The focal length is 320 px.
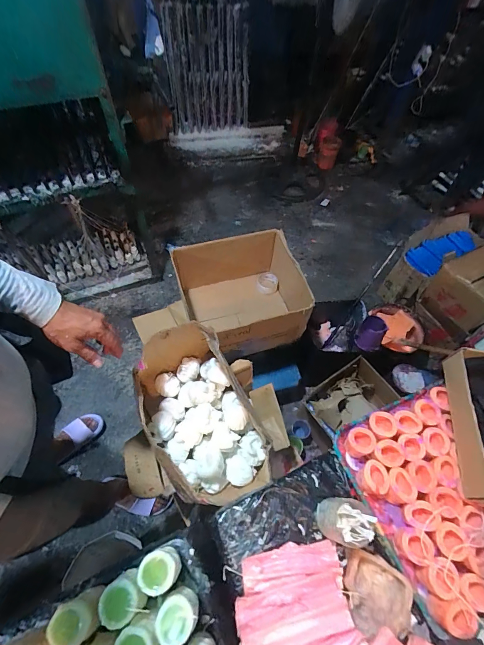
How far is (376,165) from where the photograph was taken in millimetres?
2317

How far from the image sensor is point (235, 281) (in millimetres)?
1290

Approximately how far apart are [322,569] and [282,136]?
240.1 centimetres

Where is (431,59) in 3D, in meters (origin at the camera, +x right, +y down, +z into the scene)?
(1.186, -1.650, 1.978)

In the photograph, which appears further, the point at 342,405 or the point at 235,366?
the point at 342,405

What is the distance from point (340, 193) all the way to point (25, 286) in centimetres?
207.4

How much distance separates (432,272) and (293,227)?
2.630 feet

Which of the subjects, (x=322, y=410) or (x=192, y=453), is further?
(x=322, y=410)

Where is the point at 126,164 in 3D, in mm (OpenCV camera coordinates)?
(-425, -583, 1164)

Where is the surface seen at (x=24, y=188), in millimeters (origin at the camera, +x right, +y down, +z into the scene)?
(-770, -474, 1120)

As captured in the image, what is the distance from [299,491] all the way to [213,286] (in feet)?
2.82

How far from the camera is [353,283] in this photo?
5.575 ft

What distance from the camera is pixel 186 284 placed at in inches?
49.69

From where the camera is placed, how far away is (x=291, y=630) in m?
0.43

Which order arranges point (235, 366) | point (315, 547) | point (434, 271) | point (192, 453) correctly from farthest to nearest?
point (434, 271) > point (235, 366) > point (192, 453) > point (315, 547)

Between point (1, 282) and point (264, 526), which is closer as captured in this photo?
point (1, 282)

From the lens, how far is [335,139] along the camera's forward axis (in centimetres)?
213.9

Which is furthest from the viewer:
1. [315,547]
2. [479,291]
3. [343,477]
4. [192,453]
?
[479,291]

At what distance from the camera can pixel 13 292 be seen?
0.47m

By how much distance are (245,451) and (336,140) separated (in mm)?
2160

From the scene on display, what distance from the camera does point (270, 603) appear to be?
47.0 centimetres

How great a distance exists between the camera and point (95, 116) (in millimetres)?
1119

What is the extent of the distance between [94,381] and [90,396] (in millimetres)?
66
